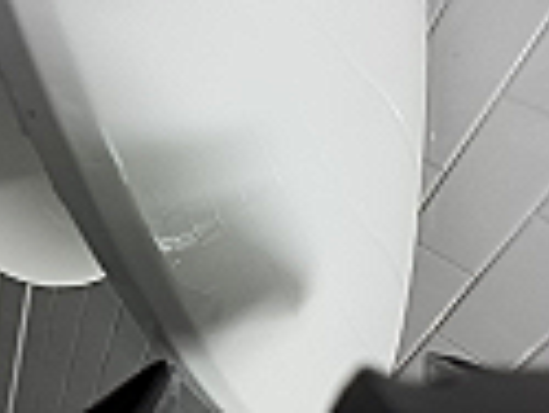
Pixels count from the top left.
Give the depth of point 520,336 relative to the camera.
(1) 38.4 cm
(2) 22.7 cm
1
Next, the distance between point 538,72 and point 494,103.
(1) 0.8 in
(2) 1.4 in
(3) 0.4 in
2
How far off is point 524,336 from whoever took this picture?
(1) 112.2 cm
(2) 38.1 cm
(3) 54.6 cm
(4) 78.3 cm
2
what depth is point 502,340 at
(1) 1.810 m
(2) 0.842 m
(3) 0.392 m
3
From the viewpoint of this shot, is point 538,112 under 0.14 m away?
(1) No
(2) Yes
1
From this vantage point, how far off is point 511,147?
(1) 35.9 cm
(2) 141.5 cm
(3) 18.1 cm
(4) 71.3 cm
1
